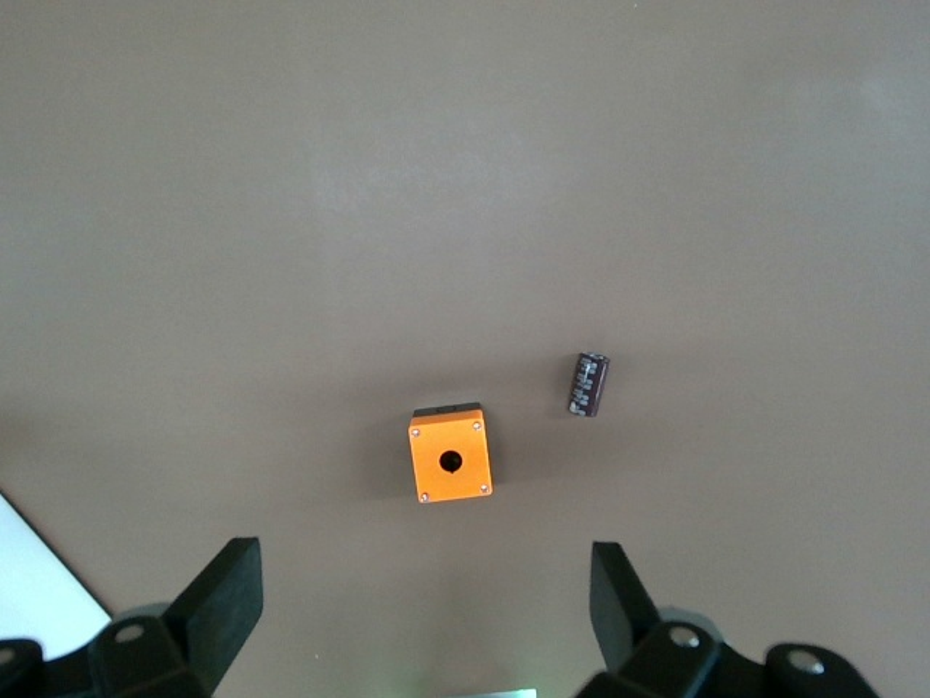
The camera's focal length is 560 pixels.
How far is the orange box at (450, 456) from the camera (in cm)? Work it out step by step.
True size ≈ 9.1 cm
Endpoints: (443, 406), (456, 498)
Size in the image = √((456 − 443)² + (498 − 406)²) = 93 px
Depth = focal length × true size ÷ size in the image = 560 × 9.1 ÷ 93 = 54.8 cm
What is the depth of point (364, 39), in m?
0.529
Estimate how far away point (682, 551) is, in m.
0.625
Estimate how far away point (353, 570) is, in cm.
62.2
